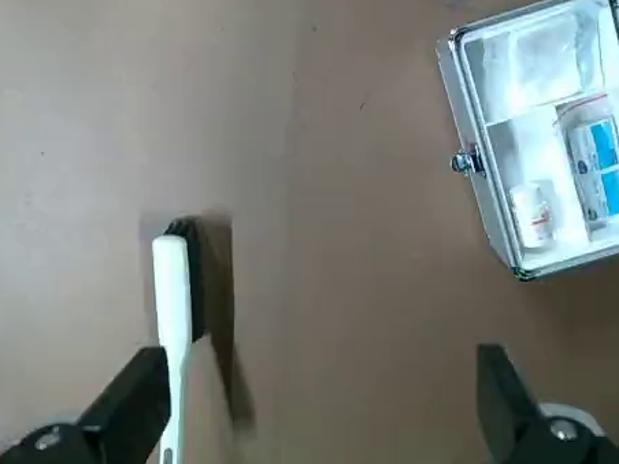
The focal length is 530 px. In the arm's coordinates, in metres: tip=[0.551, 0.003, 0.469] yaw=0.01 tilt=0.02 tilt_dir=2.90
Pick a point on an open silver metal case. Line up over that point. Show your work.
Open silver metal case: at (588, 163)
Going straight down, the gripper lands at: (359, 168)
Offset right in the picture ≈ 0.223 m
Offset up in the picture ≈ 0.014 m
Picture right, in the arm's axes = (cos(yaw), sin(yaw)) = (cos(0.01), sin(0.01)) = (1.000, 0.010)
Picture up, in the arm's axes = (-sin(yaw), cos(yaw)) = (-0.010, 1.000)
Move = offset right × picture right + offset up × picture up = 0.223 × (1.000, 0.010) + 0.014 × (-0.010, 1.000) = (0.223, 0.016) m
New position = tip + move = (0.551, 0.003) + (0.223, 0.016) = (0.774, 0.019) m
Distance to move = √(0.223² + 0.016²) = 0.224 m
Lined up to begin with (within 0.02 m)? 0.224 ≥ 0.02, so no
